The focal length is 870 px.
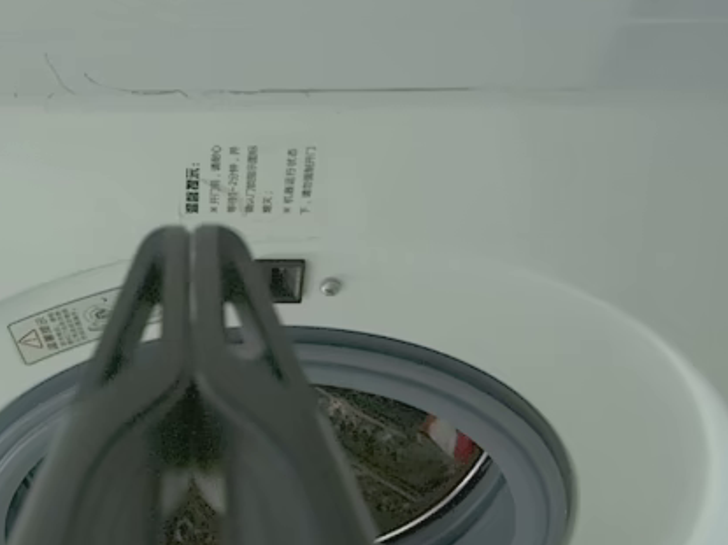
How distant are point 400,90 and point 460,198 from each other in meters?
0.052

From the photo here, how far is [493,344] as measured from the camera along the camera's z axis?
42.7 centimetres

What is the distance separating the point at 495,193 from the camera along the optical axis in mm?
342

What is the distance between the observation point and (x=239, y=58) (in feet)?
1.038

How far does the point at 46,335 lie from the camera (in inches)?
14.88

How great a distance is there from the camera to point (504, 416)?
0.458 metres

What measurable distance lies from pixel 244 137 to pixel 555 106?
110 millimetres

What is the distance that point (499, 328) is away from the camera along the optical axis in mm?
421

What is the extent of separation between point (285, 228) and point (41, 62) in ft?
0.366

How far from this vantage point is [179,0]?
0.354 meters

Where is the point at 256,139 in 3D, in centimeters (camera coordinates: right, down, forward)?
(-3.8, -4.8, 30.8)

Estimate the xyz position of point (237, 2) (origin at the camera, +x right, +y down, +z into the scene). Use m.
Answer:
(-0.052, -0.114, 0.356)

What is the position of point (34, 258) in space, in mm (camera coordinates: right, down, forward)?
(-128, -5, 324)

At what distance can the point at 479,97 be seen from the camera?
1.037 feet

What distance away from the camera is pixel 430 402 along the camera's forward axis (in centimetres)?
43.9

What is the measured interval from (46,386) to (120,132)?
0.161 m

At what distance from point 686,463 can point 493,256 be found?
21.3 centimetres

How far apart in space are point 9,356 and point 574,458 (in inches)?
11.71
